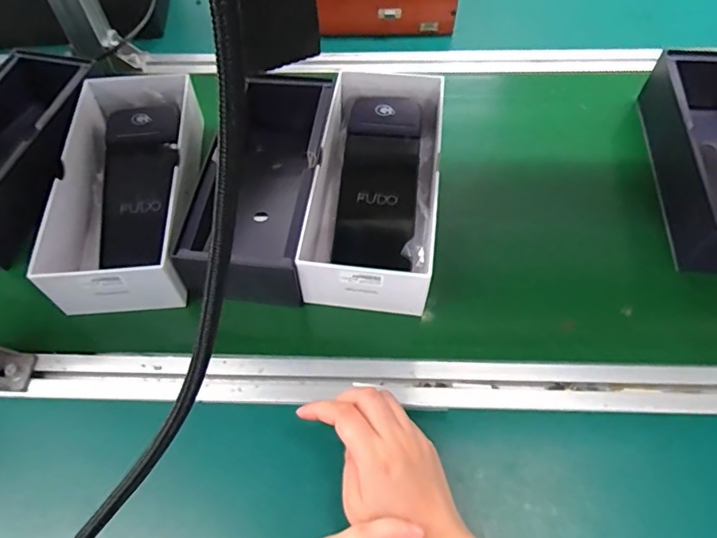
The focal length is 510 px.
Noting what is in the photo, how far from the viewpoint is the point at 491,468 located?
0.42 metres

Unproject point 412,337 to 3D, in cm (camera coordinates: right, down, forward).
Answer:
(8.7, 11.2, 83.4)

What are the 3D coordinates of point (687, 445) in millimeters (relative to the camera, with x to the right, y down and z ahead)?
(268, 144, 427)

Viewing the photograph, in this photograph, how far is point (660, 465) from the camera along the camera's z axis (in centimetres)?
41.8

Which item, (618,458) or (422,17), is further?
(422,17)

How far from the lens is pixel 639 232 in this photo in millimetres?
707

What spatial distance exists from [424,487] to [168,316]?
29.4cm

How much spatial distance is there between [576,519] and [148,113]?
56.8 centimetres

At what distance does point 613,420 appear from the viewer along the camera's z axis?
0.44m

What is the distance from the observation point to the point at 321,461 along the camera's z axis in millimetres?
419

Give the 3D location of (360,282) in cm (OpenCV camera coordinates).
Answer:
(0.2, 1.2, 45.2)

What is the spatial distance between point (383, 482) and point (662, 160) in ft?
1.55

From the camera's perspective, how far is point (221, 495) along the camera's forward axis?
1.338ft

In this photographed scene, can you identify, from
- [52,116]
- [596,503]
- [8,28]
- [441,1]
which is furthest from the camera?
[8,28]

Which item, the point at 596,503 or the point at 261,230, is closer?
the point at 596,503

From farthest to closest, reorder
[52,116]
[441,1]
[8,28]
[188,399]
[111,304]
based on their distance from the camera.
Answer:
[8,28] > [441,1] > [52,116] > [111,304] > [188,399]

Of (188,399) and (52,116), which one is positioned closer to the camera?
(188,399)

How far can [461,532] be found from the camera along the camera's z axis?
360mm

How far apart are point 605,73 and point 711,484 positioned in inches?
19.09

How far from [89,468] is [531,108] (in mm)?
642

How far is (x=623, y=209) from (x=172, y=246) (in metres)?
0.59

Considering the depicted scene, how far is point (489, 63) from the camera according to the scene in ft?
2.31

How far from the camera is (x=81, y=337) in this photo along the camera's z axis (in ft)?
1.66
